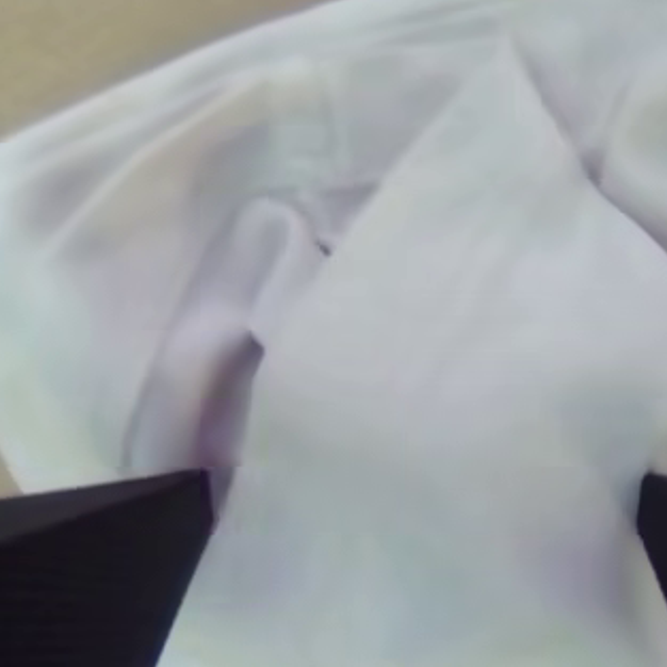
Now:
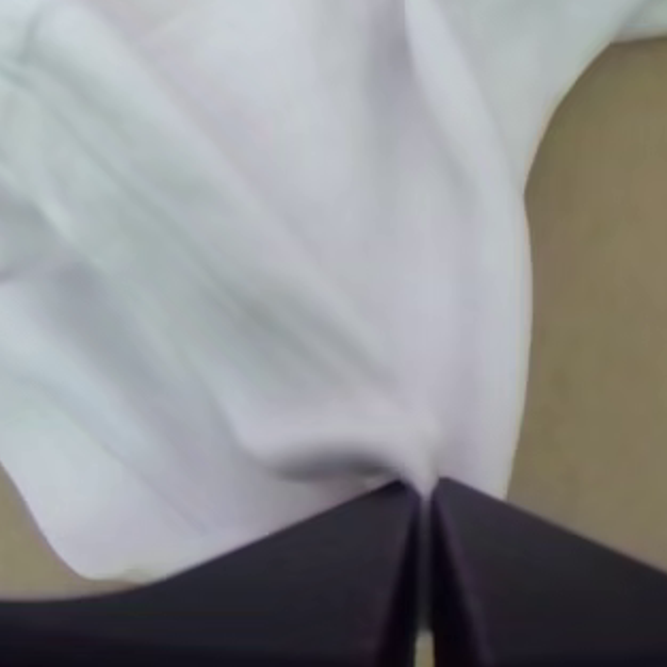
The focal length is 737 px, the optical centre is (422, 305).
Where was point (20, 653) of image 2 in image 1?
on the gripper
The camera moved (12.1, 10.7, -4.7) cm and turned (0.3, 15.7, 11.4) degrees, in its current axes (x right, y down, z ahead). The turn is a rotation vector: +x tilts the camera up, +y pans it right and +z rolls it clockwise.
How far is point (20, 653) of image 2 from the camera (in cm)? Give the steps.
Same point in image 1: it moves with the camera, so can't triangulate
Depth ~ 3.7 cm
